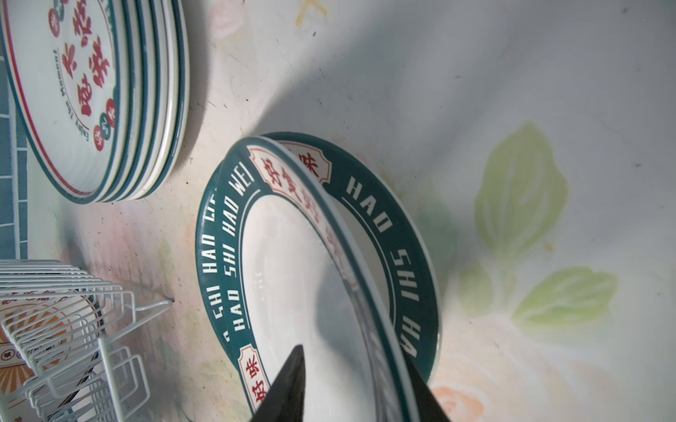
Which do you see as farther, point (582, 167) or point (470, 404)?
point (470, 404)

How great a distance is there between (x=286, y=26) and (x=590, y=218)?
0.173m

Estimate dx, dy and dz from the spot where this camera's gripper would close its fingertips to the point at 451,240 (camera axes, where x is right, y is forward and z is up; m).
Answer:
(0.054, 0.023, 0.041)

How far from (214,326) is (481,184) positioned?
196 mm

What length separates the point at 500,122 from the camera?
10.0 centimetres

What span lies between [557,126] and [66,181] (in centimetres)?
33.1

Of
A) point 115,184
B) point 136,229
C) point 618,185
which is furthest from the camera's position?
point 136,229

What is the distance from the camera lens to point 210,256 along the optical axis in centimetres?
16.4

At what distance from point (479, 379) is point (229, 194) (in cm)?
16.4

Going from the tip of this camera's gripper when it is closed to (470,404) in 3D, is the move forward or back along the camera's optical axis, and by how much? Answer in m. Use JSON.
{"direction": "forward", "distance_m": 0.032}

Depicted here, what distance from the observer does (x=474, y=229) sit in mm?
112

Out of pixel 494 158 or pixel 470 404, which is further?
pixel 470 404

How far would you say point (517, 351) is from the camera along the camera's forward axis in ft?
0.368

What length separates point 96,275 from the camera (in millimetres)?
350

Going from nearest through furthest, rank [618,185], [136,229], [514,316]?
[618,185] → [514,316] → [136,229]

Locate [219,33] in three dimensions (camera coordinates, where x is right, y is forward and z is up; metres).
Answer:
(-0.085, 0.162, 0.120)

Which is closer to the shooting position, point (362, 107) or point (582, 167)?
point (582, 167)

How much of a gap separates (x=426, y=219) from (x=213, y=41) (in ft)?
0.596

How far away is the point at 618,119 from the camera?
0.279 feet

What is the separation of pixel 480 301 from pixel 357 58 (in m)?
0.130

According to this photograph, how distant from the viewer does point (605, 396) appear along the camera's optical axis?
100mm

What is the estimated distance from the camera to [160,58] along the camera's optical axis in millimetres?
138

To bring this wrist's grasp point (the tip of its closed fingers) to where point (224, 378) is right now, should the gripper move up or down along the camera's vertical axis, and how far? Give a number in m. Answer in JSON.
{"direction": "down", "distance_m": 0.096}

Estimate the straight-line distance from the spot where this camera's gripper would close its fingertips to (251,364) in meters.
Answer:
0.111

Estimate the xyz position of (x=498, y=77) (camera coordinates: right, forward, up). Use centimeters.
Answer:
(6.4, 9.8, 5.6)

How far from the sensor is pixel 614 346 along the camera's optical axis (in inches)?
3.77

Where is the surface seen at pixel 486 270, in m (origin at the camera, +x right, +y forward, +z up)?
(0.067, 0.112, -0.022)
